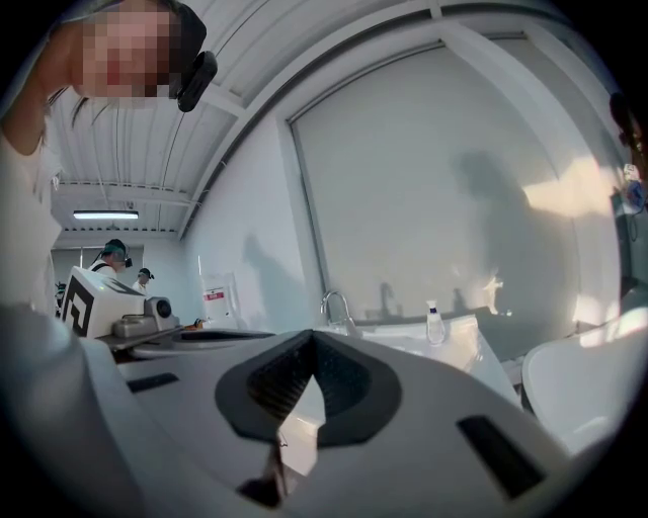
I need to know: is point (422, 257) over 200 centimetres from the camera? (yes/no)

no

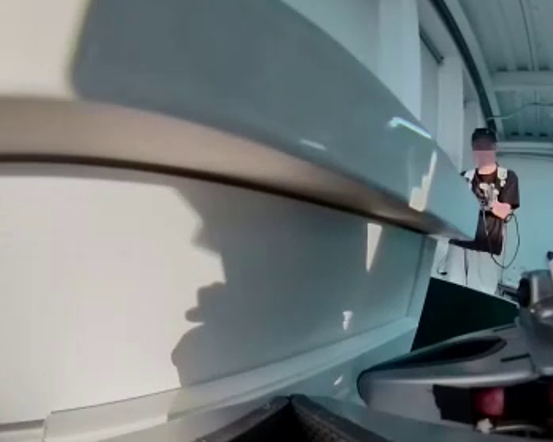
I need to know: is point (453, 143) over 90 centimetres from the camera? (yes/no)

yes

